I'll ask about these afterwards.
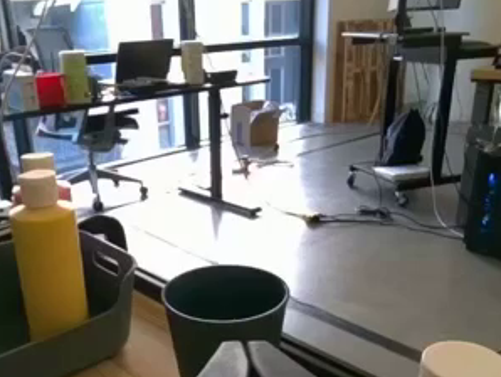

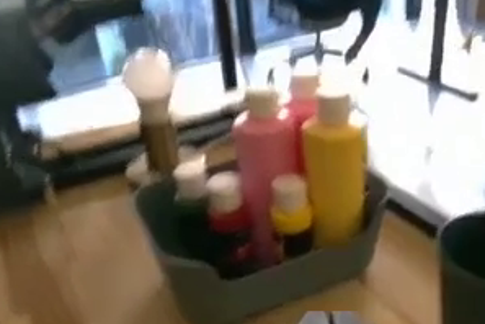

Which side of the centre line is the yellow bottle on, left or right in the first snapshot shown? left
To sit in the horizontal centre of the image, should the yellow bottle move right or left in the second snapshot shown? left
